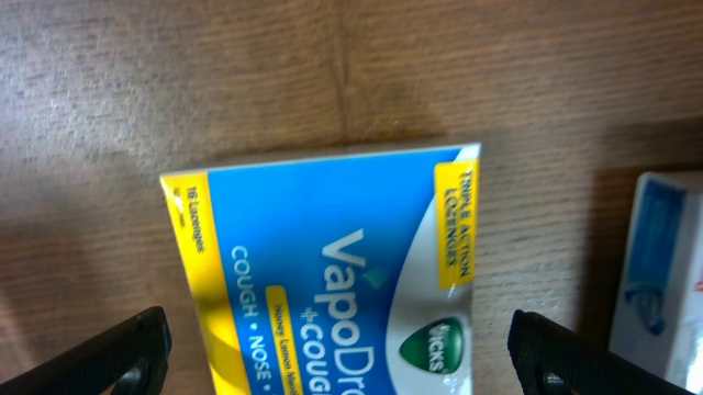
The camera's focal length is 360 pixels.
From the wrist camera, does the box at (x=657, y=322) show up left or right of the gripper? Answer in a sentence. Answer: Compared with the jaws, the box at (x=657, y=322) is off to the right.
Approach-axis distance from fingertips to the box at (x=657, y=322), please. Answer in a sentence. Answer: Measured along the approach axis, the fingertips are short of the box at (x=657, y=322) by 0.014 m.
